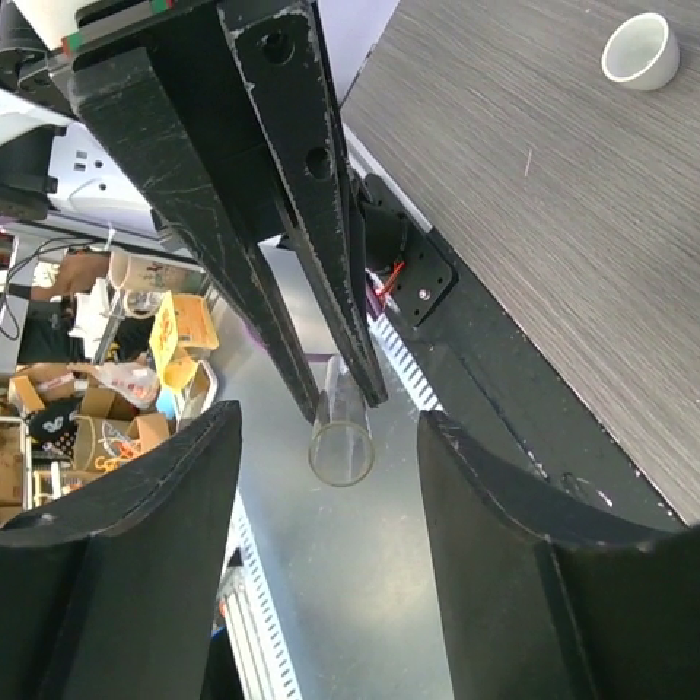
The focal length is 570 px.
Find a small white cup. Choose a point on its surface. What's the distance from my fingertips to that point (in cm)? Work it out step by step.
Where the fingertips would meet: pixel (326, 418), depth ≈ 14.9 cm
Small white cup: pixel (642, 51), depth ≈ 39.8 cm
Forward = object depth - fingertip depth = 39.8 - 14.9 = 24.9 cm
Right of the fingertips ≈ 21.7 cm
Down from the fingertips ≈ -22.8 cm
Total distance = √(forward² + right² + down²) = √(24.9² + 21.7² + (-22.8)²) = 40.1 cm
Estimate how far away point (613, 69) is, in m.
0.401
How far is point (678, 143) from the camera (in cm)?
38.7
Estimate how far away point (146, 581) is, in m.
0.073
